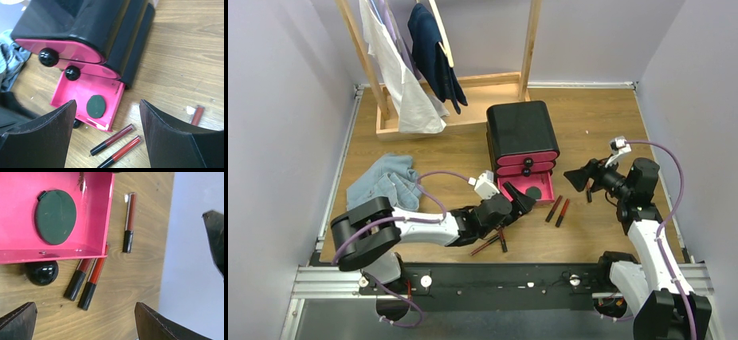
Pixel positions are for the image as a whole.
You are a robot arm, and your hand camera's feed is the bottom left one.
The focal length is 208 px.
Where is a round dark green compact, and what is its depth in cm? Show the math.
Pixel: (55, 216)
Edges: (51, 244), (59, 190)
Size in the image = sqrt((59 - 51)^2 + (244 - 190)^2) = 55 px
Physical size ≈ 5.2 cm
Depth = focal length * physical size / size in the image = 208 * 5.2 / 55 = 19.7 cm
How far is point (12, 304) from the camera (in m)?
0.197
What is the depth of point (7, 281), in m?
0.189
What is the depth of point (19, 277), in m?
0.199
